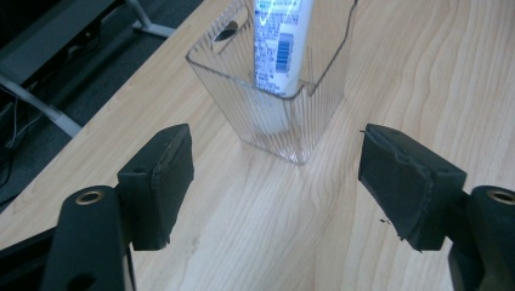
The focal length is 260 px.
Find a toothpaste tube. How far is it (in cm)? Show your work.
Pixel: (283, 15)
Edges: (256, 46), (304, 49)
Size in pixels = sqrt((304 - 256)^2 + (49 - 46)^2) = 48 px
True size: about 4.2 cm
Depth = focal length * true size / size in pixels = 260 * 4.2 / 48 = 22.8 cm
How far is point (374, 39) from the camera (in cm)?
31.4
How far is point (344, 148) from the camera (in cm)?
25.3
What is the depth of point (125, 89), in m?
0.381
